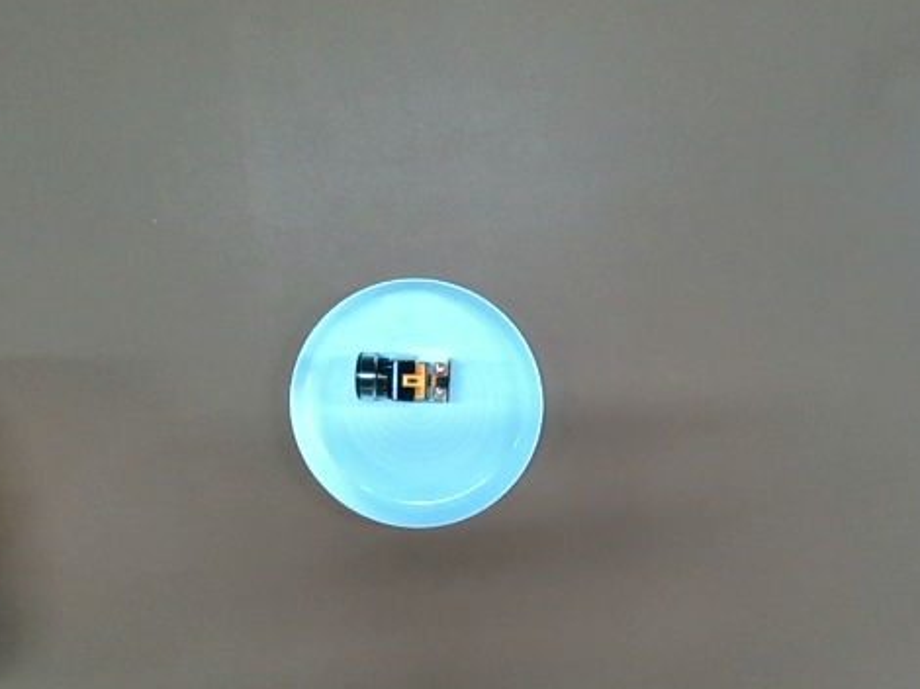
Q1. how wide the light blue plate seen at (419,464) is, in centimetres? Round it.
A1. 19 cm

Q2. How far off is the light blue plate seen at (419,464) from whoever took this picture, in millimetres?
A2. 582 mm

